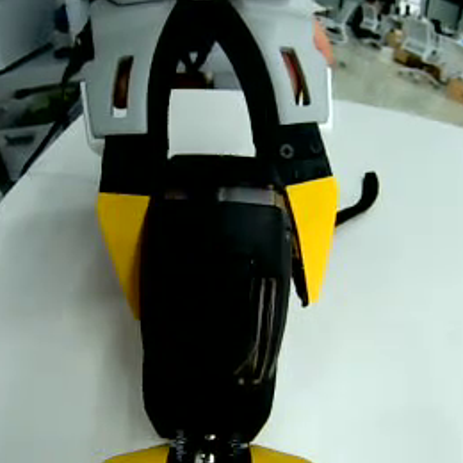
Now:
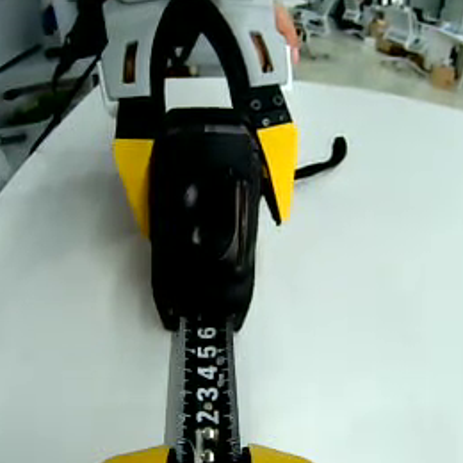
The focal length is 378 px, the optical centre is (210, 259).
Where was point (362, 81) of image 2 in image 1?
[377, 91]
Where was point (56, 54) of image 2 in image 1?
[66, 54]
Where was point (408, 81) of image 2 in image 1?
[424, 92]
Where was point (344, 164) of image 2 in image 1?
[375, 204]
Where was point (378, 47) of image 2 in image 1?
[395, 57]
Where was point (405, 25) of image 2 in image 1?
[422, 37]
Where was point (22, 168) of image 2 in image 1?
[9, 194]
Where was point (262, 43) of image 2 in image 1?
[296, 65]
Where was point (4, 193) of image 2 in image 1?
out of view
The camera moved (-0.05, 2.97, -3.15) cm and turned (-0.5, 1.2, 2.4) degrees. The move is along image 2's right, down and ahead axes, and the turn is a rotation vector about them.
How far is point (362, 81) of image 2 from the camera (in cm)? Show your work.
Match in image 1: (377, 91)
Lens distortion: too large to triangulate
Depth by eye ≈ 266.9 cm
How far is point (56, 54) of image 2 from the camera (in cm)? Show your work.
Match in image 1: (66, 54)
Lens distortion: too large to triangulate
Depth by eye ≈ 110.9 cm
